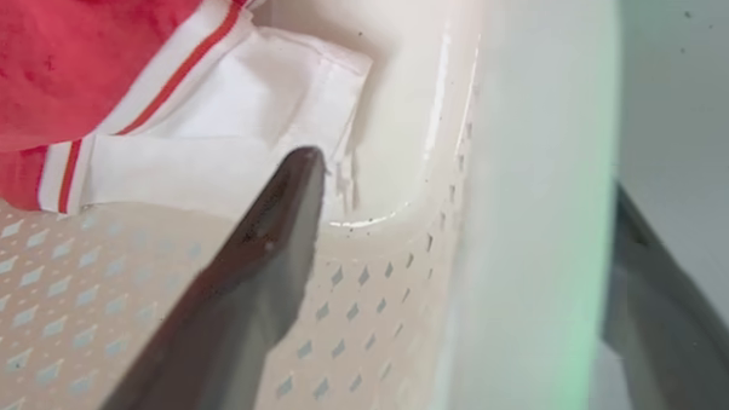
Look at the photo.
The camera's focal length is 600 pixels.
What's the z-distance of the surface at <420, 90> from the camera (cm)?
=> approximately 23.0 centimetres
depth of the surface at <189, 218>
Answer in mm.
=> approximately 272 millimetres
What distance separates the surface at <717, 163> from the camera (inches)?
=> approximately 8.1 inches
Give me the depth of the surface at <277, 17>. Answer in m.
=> approximately 0.220 metres
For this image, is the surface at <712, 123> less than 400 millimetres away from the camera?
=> yes
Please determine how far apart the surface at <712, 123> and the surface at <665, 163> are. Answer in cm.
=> approximately 2.2 centimetres
